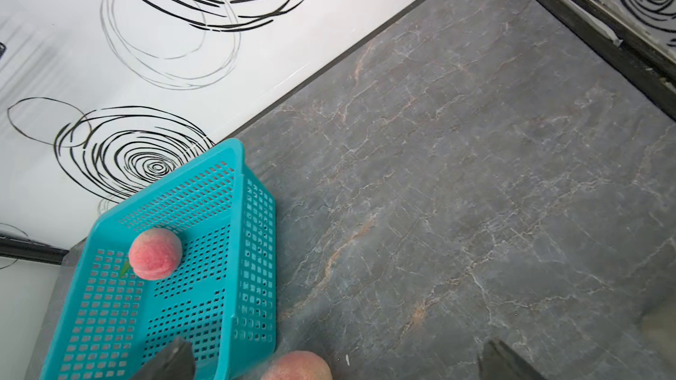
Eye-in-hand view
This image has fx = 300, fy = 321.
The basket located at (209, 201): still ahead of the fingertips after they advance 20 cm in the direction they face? Yes.
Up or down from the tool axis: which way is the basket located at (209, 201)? down
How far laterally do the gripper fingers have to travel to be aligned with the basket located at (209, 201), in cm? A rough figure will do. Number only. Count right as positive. -20
